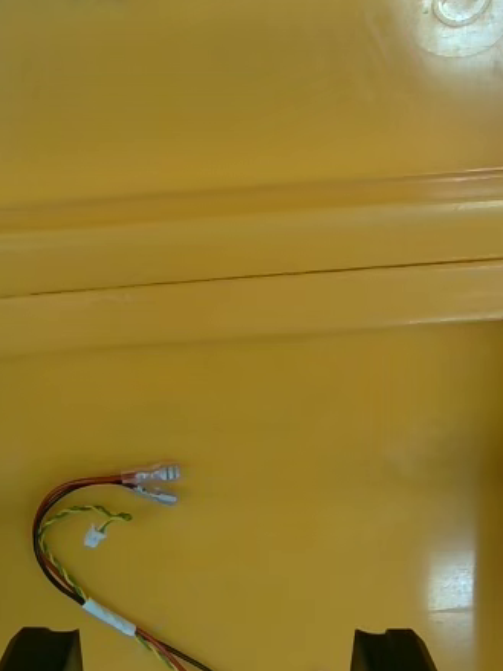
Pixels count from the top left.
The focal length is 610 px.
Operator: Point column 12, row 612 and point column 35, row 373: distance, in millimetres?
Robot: Roughly 103 millimetres.
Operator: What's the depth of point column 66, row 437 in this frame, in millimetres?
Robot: It's roughly 221 millimetres from the lens.
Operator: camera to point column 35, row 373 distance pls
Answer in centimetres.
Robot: Close to 21.5 centimetres.
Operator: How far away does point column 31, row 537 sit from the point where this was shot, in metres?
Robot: The camera is 0.230 metres from point column 31, row 537.
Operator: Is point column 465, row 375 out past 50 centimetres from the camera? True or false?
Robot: false
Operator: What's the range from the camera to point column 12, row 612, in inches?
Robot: About 9.3 inches from the camera.
